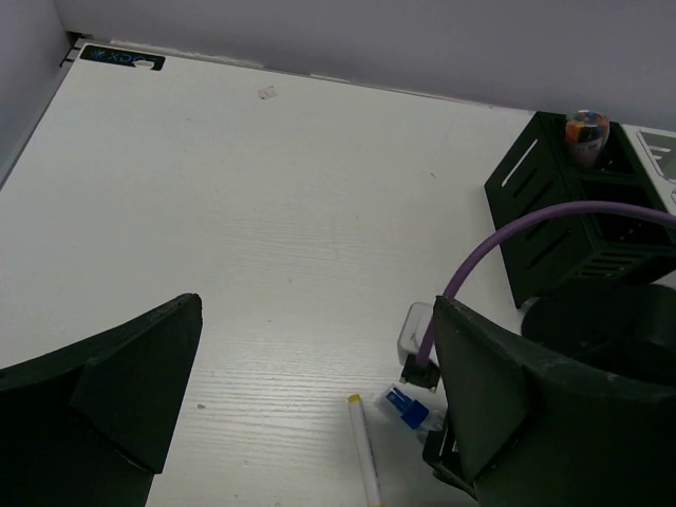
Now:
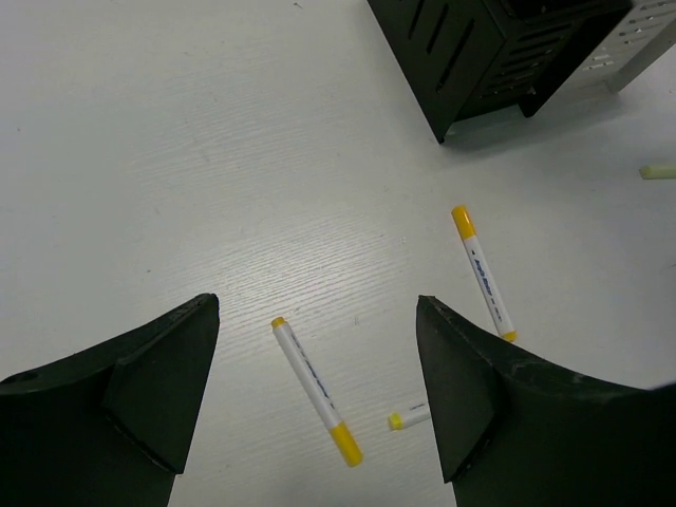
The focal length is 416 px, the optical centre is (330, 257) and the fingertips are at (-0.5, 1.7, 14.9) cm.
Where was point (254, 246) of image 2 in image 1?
[353, 332]
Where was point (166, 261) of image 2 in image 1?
[284, 319]
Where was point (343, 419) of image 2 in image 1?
[385, 501]
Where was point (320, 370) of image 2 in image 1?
[378, 451]
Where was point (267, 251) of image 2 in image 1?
[362, 340]
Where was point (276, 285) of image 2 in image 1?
[361, 369]
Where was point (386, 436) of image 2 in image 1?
out of view
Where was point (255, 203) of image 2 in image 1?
[364, 301]
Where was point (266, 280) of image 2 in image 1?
[355, 362]
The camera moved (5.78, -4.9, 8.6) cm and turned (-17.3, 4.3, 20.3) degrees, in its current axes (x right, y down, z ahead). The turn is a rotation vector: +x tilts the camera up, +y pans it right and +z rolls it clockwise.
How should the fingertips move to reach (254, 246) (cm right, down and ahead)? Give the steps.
Match in image 1: (353, 332)
Lens distortion: small
With the camera's turn undone = (353, 332) rotated by (17.3, -4.3, -20.3) degrees = (324, 201)
Disparity in x = 324 − 254 = 70 px
Pixels from centre = 324 − 330 = -6 px
Depth = (focal length × move right − pixels from centre × move ahead) / disparity = (416 × 5.78 − (-6) × 8.6) / 70 = (2404.48 − (-51.6)) / 70 = 2456.08 / 70 = 35.1 cm
Right of the camera = (x − centre x) × depth / focal length = (254 − 330) × 35.1 / 416 = -6.4 cm
Down from the camera = (y − centre y) × depth / focal length = (246 − 257) × 35.1 / 416 = -0.9 cm
Offset = (right, down, depth) − fingertips = (-6.4, -0.9, 35.1) − (-0.5, 1.7, 14.9) = (-5.9, -2.6, 20.2) cm
Would closing now pinch that exact spot? no
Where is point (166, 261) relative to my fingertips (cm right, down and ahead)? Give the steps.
Match in image 1: (284, 319)
Lens distortion: small
With the camera's turn undone = (284, 319) rotated by (17.3, -4.3, -20.3) degrees = (255, 213)
Disparity in x = 255 − 166 = 89 px
Pixels from centre = 255 − 330 = -75 px
Depth = (focal length × move right − pixels from centre × move ahead) / disparity = (416 × 5.78 − (-75) × 8.6) / 89 = (2404.48 − (-645)) / 89 = 3049.48 / 89 = 34.3 cm
Right of the camera = (x − centre x) × depth / focal length = (166 − 330) × 34.3 / 416 = -13.5 cm
Down from the camera = (y − centre y) × depth / focal length = (261 − 257) × 34.3 / 416 = 0.3 cm
Offset = (right, down, depth) − fingertips = (-13.5, 0.3, 34.3) − (-0.5, 1.7, 14.9) = (-13.0, -1.4, 19.4) cm
Would closing now pinch that exact spot? no
